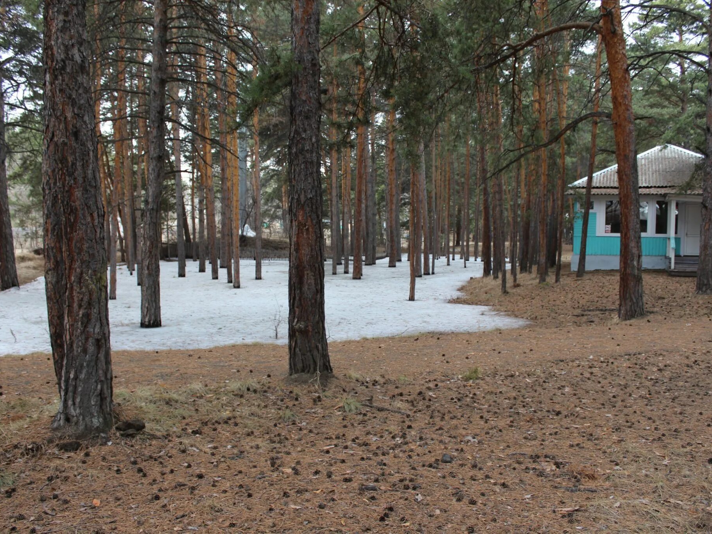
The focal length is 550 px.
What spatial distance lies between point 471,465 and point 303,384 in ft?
7.06

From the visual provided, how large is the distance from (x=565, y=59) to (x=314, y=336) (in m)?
10.3

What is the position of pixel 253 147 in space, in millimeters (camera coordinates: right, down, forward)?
(-6307, -7348, 33637)

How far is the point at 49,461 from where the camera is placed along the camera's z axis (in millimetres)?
3590

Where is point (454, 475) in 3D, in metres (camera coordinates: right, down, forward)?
(0.67, 1.43, 3.76)

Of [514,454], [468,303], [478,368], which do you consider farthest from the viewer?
[468,303]

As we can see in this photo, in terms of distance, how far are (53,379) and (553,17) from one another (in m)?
15.4

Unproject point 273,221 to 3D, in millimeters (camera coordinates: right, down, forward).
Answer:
(-7889, -4353, 52430)

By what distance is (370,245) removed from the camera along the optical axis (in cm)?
3349

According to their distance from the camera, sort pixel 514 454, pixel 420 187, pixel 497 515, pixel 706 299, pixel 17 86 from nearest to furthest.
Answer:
pixel 497 515
pixel 514 454
pixel 17 86
pixel 706 299
pixel 420 187

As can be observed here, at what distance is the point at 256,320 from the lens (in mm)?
12484

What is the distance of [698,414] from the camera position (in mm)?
5018

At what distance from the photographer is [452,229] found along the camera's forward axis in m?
58.4

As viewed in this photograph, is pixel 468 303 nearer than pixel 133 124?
Yes

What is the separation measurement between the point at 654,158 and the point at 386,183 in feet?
65.3

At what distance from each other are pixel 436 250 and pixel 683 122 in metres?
20.5

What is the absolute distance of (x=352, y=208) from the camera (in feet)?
150

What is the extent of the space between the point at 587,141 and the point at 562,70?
1549 cm

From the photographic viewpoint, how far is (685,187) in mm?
16449

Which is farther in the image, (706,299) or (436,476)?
(706,299)

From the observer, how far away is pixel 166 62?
1186 centimetres

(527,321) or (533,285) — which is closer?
(527,321)

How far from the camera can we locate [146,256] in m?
11.5
